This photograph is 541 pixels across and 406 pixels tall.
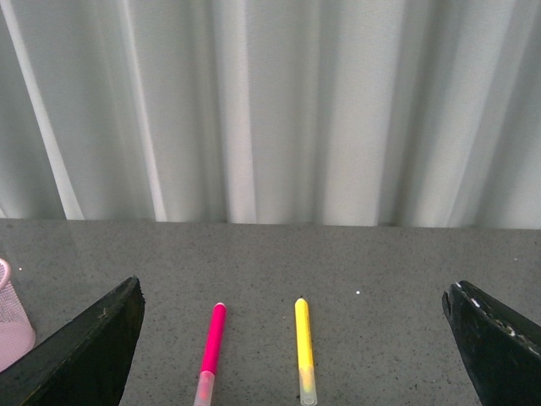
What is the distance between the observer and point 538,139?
1.891ft

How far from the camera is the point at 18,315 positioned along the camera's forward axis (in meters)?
0.386

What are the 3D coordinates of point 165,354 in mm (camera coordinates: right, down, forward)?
(-118, 169, 402)

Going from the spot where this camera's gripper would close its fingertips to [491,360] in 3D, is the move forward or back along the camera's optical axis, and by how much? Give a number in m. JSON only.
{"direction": "back", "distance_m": 0.018}

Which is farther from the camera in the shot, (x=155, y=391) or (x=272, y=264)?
(x=272, y=264)

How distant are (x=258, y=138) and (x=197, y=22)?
0.186 meters

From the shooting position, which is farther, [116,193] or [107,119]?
[116,193]

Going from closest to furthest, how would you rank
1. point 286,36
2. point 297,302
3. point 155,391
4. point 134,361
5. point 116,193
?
point 155,391
point 134,361
point 297,302
point 286,36
point 116,193

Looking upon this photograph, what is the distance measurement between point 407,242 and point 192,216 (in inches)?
14.82

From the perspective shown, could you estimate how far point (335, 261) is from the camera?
21.76 inches

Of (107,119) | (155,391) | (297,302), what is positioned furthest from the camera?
(107,119)

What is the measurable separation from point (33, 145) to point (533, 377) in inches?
30.02

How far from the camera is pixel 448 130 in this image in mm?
562

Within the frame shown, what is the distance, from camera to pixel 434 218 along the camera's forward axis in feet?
2.099

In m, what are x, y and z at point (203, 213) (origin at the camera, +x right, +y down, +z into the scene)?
(-0.127, 0.020, 0.687)

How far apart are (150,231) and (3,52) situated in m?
0.358

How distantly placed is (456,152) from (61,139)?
619mm

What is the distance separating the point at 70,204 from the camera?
2.132 feet

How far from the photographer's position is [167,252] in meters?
0.575

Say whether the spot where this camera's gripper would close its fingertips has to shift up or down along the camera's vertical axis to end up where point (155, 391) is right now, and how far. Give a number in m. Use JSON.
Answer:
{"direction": "down", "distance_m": 0.165}

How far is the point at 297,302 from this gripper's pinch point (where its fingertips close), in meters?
0.375

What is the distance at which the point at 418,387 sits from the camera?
0.366 meters

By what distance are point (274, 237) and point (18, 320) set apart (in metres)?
0.368

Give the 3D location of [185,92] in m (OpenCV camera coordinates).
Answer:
(-0.131, -0.169, 0.566)

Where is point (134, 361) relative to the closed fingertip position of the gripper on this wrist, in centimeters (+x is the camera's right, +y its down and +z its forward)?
(-15.4, 14.9, 29.4)

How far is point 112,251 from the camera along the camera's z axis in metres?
0.579

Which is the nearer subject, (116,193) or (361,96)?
(361,96)
